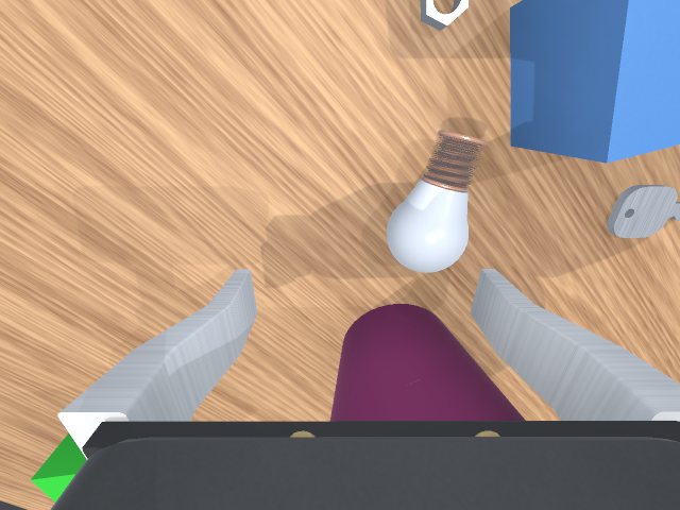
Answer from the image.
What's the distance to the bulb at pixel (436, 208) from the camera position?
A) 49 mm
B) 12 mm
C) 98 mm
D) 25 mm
C
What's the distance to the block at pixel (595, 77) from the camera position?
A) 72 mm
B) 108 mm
A
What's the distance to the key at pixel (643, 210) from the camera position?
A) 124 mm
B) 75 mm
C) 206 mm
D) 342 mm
A
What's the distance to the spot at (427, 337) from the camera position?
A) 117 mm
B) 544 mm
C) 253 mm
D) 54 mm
A
